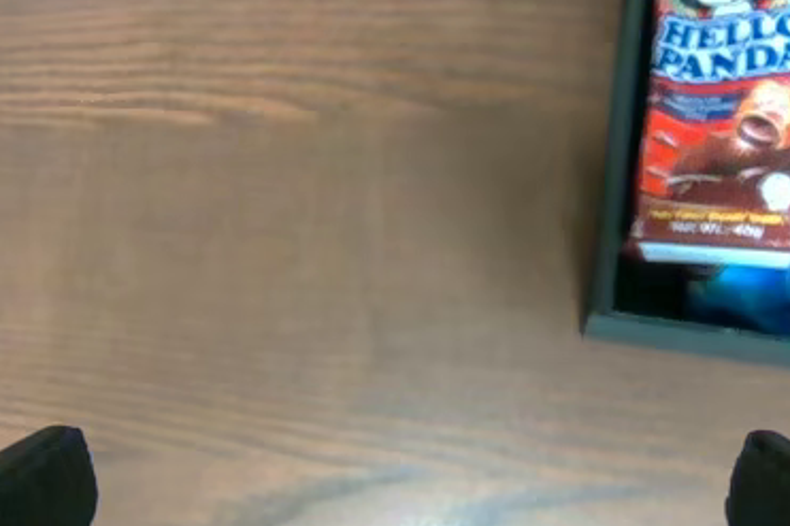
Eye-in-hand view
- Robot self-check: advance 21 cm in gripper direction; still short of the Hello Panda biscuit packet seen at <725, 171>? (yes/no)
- no
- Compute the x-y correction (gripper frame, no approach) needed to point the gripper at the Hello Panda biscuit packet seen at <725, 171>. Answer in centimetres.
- 11.7 cm to the right and 2.2 cm down
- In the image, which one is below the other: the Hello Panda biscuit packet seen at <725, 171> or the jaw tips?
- the jaw tips
